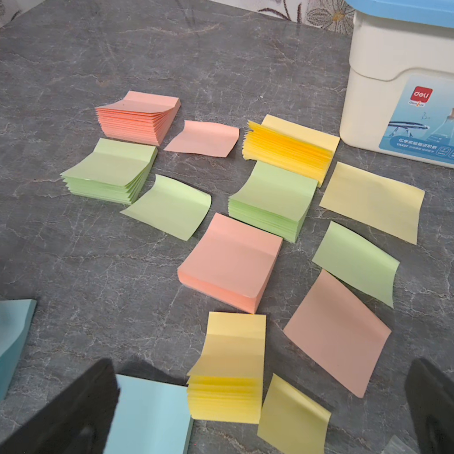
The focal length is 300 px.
1. I need the approach-axis distance from the fingertips to the pink page at (336, 329).
approximately 13.1 centimeters
2. If we only count the gripper's forward direction, how far is the green page at (347, 256) from the fingertips?
approximately 18.8 centimeters
3. What's the lateral misalignment of the pink page at (336, 329) relative to the jaws?
right 6.7 centimeters
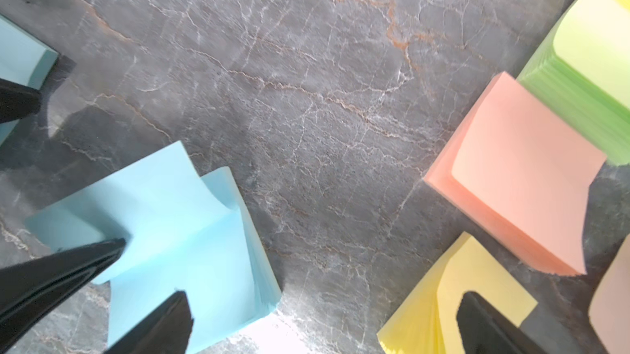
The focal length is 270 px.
4. I need the approach-axis distance from the fingertips to the blue page at (150, 205).
approximately 4.8 centimeters
5. What's the lateral misalignment of the blue page at (150, 205) relative to the jaws?
left 8.7 centimeters
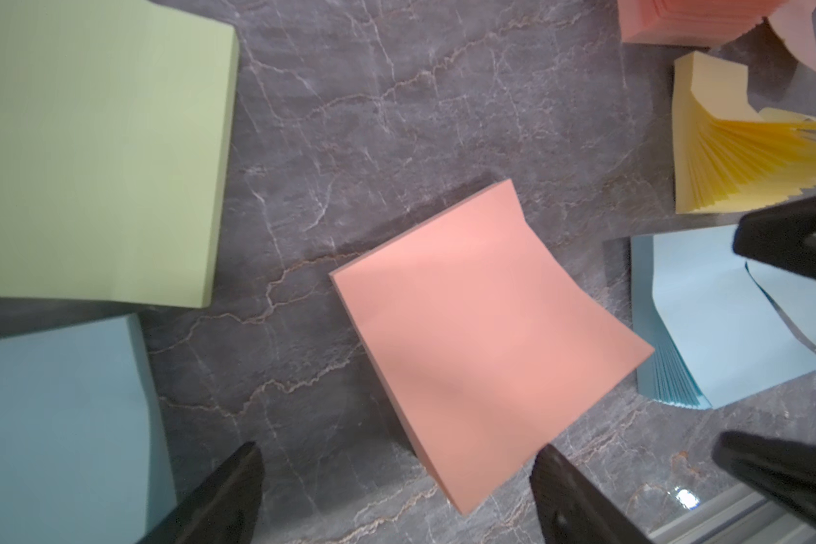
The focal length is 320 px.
6. I need the approach-axis distance from the fingertips to the green page at (76, 89).
approximately 2.7 centimeters
7. What's the lateral misalignment of the green page at (76, 89) relative to the jaws?
left 7.7 centimeters
